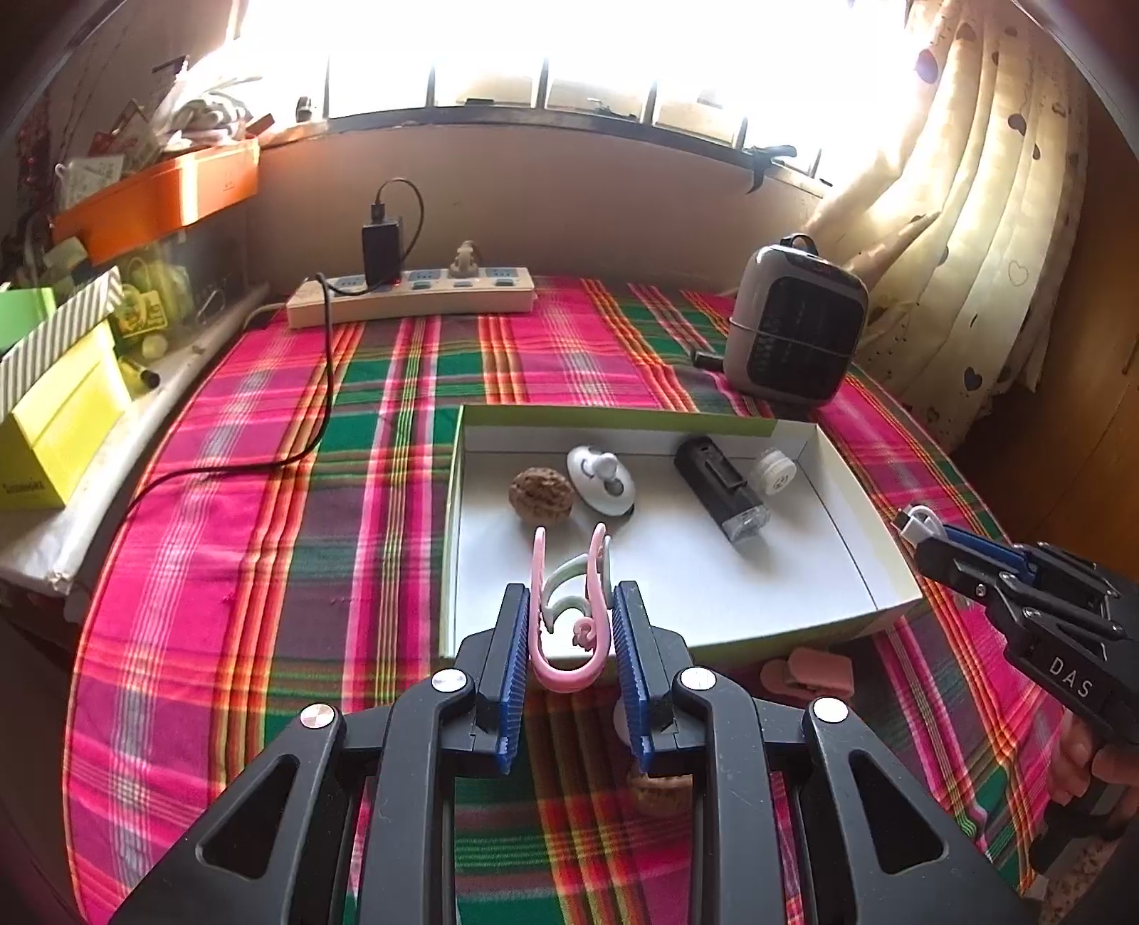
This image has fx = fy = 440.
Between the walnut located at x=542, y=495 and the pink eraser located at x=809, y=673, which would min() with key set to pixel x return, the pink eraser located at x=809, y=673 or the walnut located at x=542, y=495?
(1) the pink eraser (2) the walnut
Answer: 2
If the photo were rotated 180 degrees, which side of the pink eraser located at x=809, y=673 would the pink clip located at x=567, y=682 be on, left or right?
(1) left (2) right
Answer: 2
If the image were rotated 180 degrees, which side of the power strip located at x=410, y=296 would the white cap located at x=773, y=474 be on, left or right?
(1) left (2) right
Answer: 1
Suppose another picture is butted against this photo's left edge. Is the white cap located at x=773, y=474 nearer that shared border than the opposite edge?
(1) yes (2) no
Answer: 2
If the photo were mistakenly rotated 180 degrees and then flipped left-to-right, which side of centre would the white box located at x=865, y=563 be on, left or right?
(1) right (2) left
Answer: 1
